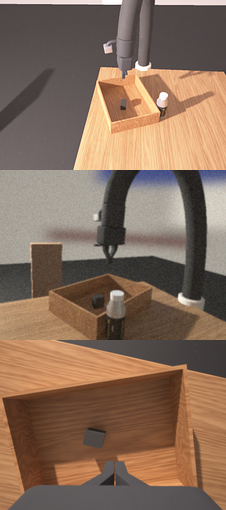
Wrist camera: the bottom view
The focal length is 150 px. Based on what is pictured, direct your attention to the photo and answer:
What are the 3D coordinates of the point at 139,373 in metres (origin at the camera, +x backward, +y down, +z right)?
(-0.204, -0.071, 0.037)

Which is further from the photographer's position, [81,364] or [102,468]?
[102,468]

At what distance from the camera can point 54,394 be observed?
0.834 feet

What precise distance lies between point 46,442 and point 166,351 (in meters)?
1.141

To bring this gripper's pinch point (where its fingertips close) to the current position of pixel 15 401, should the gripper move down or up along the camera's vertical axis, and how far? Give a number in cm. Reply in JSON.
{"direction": "up", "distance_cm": 7.8}

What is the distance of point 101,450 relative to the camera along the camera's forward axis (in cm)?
28.2

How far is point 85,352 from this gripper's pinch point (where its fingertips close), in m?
0.218

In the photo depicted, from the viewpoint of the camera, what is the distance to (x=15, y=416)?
0.231m

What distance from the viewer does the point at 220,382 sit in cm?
26.7

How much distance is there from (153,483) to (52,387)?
246mm

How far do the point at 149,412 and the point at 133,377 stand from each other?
0.286ft

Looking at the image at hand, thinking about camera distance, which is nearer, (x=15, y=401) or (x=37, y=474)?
(x=15, y=401)

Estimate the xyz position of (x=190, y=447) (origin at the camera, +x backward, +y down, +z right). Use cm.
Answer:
(-21.6, 3.4, 11.5)

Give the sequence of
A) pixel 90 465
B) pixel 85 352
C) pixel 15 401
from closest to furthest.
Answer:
1. pixel 15 401
2. pixel 85 352
3. pixel 90 465

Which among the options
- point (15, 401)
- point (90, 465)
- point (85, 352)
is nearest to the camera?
point (15, 401)

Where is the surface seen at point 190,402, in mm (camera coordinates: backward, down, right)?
(-272, -42, 144)

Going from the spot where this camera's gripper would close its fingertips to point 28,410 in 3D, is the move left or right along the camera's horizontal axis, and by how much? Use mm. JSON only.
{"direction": "left", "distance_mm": 158}

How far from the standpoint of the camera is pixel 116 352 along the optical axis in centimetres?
110.7

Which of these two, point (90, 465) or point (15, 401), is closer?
point (15, 401)

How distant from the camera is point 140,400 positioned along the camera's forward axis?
27.0 centimetres

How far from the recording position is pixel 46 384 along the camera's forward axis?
0.271 m

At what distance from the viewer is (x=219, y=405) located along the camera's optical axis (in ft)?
0.894

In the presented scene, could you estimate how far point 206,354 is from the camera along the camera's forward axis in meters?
1.102

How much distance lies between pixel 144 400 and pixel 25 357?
23.0 cm

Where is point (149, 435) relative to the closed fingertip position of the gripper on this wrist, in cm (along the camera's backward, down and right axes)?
(-14.2, -1.9, 6.7)

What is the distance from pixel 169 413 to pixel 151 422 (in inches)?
1.53

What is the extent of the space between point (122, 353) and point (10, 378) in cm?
98.6
